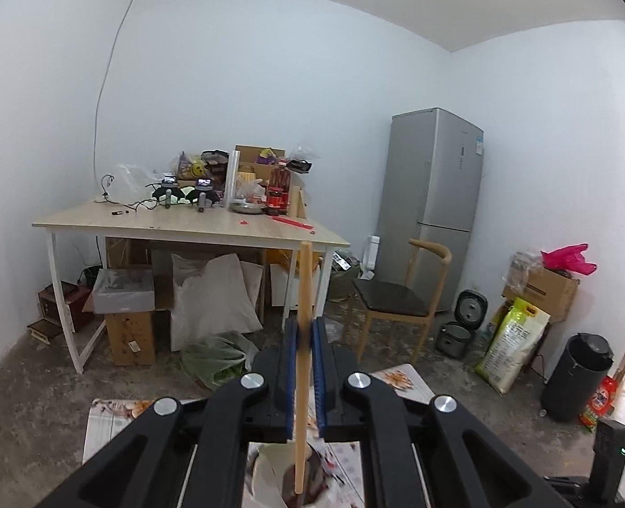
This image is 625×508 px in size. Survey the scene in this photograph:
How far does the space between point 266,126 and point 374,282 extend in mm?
1414

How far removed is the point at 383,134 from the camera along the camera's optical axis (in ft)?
7.37

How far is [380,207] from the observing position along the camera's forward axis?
2392mm

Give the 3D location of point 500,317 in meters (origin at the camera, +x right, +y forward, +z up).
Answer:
(1.227, 1.468, -0.397)

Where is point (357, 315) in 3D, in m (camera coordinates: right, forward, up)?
(0.335, 2.019, -0.458)

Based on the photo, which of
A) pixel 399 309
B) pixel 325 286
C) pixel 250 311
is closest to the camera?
pixel 325 286

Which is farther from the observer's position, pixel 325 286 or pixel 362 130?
pixel 362 130

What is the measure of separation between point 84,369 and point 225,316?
0.83 m

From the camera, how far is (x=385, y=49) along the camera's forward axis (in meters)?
2.05

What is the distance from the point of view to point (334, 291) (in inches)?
81.86

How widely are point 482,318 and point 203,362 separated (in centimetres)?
167.1

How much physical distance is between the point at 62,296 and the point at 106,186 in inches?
24.36

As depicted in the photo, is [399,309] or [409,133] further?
[409,133]

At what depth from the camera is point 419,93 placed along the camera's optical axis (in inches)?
87.92

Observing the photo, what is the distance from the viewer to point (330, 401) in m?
0.07

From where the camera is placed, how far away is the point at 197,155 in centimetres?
166.6

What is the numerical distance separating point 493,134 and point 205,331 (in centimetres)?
260.5

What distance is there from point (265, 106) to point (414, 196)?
4.389ft

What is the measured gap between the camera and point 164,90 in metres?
1.67

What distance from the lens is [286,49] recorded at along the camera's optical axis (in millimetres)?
1844

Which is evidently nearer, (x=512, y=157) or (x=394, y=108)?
(x=512, y=157)

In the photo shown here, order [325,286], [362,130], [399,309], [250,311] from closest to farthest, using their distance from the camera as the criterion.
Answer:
[325,286] < [399,309] < [250,311] < [362,130]

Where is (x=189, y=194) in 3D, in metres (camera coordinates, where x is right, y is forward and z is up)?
(-0.595, 1.241, 0.292)
